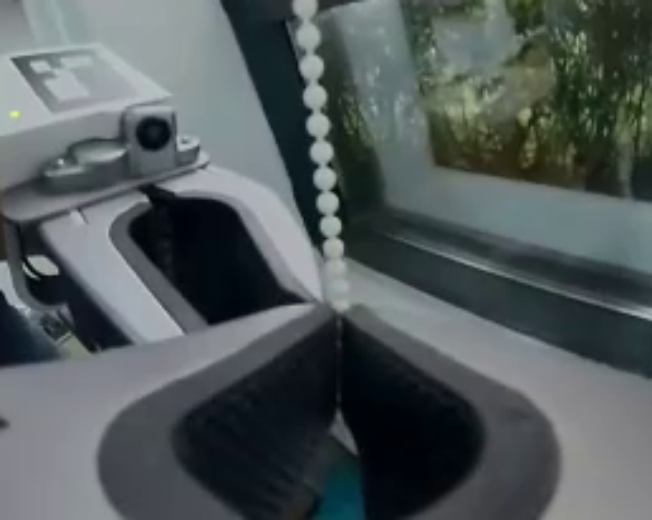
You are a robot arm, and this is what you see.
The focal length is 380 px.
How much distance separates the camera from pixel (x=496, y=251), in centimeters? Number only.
75.1
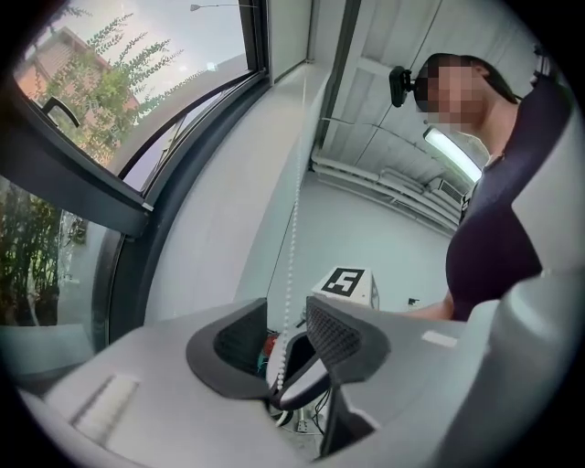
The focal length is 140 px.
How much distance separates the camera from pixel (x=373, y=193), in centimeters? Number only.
207.7
